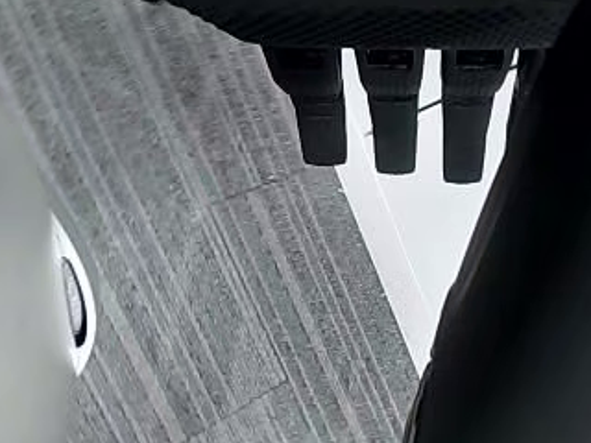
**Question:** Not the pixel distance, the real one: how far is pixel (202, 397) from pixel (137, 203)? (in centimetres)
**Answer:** Best guess: 21.4 centimetres.

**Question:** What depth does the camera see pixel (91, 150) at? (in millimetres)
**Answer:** The camera is 614 millimetres from pixel (91, 150).

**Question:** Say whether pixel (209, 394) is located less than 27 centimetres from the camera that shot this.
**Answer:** No.

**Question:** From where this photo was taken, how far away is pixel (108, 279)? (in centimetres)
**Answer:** It's about 61.2 centimetres away.

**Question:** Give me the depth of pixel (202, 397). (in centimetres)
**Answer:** About 62.8 centimetres.

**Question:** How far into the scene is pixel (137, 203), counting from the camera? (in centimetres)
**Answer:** Pixel (137, 203) sits about 62.2 centimetres away.

